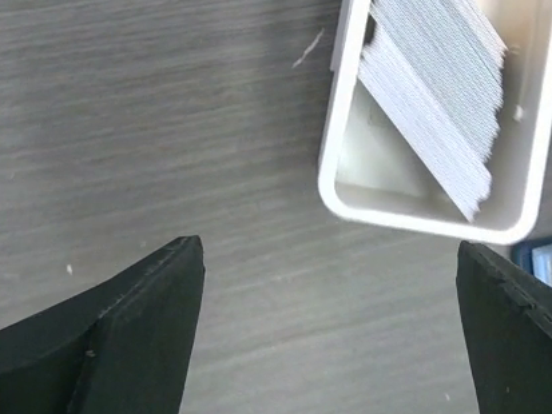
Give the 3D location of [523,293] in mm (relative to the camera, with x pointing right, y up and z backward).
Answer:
(44, -16, -100)

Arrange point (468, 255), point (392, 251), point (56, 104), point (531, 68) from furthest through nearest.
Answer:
point (392, 251) > point (56, 104) > point (531, 68) > point (468, 255)

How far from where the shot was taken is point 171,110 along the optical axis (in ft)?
0.948

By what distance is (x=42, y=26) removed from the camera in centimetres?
28.0

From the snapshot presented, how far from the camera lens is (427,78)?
238 mm

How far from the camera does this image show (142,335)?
109mm

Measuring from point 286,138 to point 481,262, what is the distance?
183 mm

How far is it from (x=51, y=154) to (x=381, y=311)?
184mm

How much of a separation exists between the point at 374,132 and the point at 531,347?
0.215 metres

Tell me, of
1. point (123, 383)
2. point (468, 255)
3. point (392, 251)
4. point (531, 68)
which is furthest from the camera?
point (392, 251)

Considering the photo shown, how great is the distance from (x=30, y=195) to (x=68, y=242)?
1.12 inches

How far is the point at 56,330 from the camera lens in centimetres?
9.2

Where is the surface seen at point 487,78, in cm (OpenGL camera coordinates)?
(9.2, 5.6, -24.1)

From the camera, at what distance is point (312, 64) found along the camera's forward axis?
29.2cm

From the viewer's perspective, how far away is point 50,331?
0.091 m

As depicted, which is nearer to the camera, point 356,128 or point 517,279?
point 517,279

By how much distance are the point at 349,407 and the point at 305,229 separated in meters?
0.101

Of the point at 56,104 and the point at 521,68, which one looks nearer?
the point at 521,68

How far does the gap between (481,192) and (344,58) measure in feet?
0.278

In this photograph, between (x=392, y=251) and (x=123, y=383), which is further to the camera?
(x=392, y=251)

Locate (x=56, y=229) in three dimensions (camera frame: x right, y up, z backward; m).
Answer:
(-0.104, -0.010, -0.291)

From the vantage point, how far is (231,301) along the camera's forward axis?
301mm

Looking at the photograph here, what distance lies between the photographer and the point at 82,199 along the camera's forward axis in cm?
29.1
